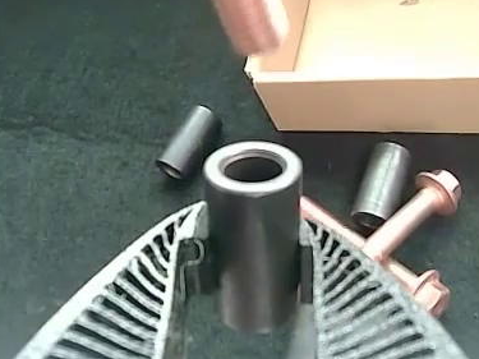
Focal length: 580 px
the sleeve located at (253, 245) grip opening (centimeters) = 2
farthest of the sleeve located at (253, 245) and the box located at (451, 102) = box
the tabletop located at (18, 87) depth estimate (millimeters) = 384
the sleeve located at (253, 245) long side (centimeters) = 4
